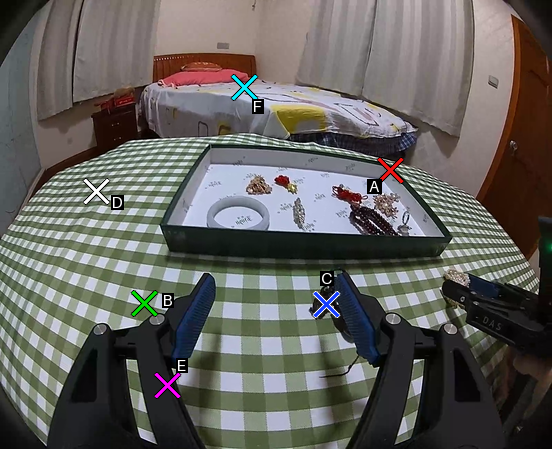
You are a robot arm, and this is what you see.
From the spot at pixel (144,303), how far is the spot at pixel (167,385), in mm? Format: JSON {"answer_mm": 128}
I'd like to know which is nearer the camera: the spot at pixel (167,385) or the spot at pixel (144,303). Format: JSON {"answer": "spot at pixel (167,385)"}
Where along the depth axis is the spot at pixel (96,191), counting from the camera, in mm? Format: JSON {"answer_mm": 255}
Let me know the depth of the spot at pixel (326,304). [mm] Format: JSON {"answer_mm": 158}
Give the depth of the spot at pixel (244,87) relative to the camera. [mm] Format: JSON {"answer_mm": 1200}
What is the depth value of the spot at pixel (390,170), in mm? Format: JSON {"answer_mm": 348}
